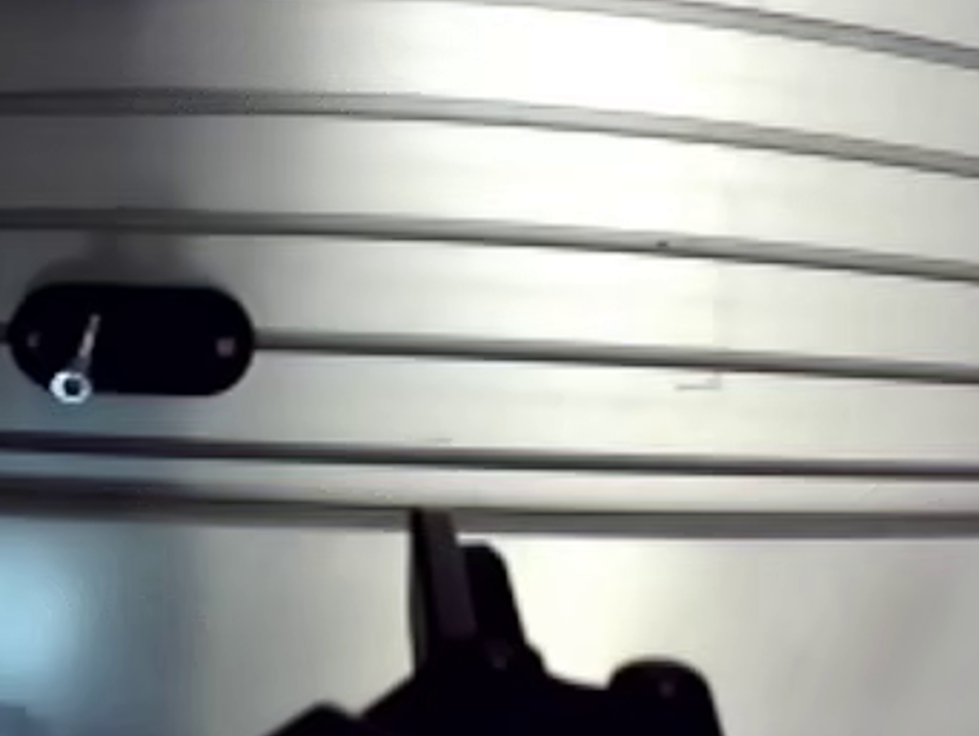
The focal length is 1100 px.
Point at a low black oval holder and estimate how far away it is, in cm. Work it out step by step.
Location: (101, 336)
Edges: (10, 343), (253, 343)
Size in the image = 253 − 10 = 243 px
Actual size ≈ 10.5 cm
Depth = focal length × actual size ÷ size in the image = 1100 × 10.5 ÷ 243 = 47.5 cm
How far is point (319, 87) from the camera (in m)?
0.427
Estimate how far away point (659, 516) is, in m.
0.490
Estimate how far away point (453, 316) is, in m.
0.459
